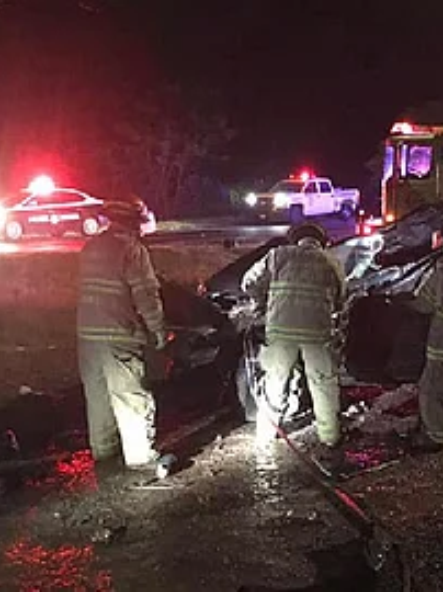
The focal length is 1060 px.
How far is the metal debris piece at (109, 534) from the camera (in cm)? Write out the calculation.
Edges: (92, 536), (126, 533)
Actual span ≈ 18.9 cm
Apparent span = √((126 − 92)² + (536 − 533)²) = 34 px
Depth = focal length × actual span ÷ apparent span = 1060 × 18.9 ÷ 34 = 589.2 cm
